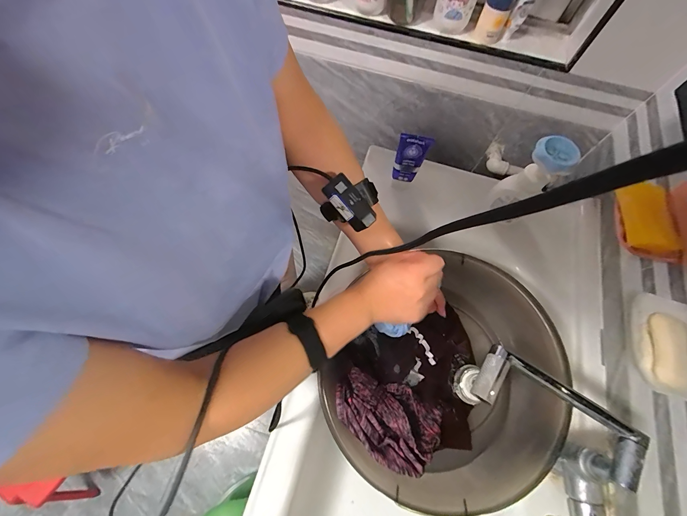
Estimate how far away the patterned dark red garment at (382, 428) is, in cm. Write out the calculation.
Opposite edges: (337, 385), (431, 458)
Actual size ≈ 19.2 cm
Size in the image = √((431 − 337)² + (458 − 385)²) = 119 px
Focal length ≈ 300 px
Distance = focal length × actual size / size in the image = 300 × 19.2 / 119 = 48.4 cm
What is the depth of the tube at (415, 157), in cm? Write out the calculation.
Opposite edges: (417, 135), (407, 182)
Actual size ≈ 9.3 cm
Size in the image = √((417 − 407)² + (182 − 135)²) = 48 px
Distance = focal length × actual size / size in the image = 300 × 9.3 / 48 = 58.1 cm
